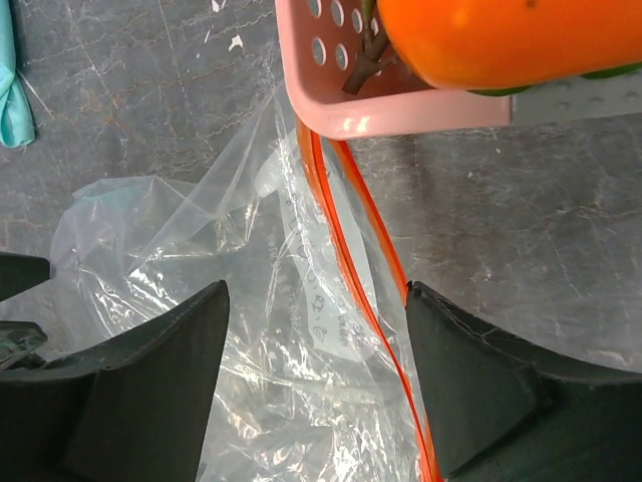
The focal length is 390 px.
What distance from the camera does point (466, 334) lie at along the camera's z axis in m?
0.092

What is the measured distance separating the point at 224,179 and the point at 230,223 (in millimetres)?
30

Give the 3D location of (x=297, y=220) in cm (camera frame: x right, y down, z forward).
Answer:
(-1.4, -1.3, 23.7)

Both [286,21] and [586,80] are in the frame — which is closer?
[586,80]

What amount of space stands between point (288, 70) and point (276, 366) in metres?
0.209

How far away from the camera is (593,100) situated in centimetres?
8.6

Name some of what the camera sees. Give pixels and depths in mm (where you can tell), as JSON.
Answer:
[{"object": "orange fruit", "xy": [502, 41], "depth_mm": 73}, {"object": "bag", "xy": [242, 302], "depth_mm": 278}, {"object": "zipper", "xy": [343, 252]}]

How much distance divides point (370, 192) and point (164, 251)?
0.181m

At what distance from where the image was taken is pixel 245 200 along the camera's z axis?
25.2cm

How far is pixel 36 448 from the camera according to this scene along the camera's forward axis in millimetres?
53

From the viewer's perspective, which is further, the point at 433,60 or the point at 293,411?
the point at 293,411

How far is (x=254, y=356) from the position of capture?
28.3 centimetres

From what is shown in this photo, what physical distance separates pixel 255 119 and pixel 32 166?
271mm

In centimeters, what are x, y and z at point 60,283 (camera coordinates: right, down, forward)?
(-26.8, 4.3, 40.0)

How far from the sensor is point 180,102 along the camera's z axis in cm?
25.8

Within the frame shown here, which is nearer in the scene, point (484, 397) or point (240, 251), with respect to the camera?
point (484, 397)

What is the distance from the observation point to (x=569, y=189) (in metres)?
0.165

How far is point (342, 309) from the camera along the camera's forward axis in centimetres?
23.4
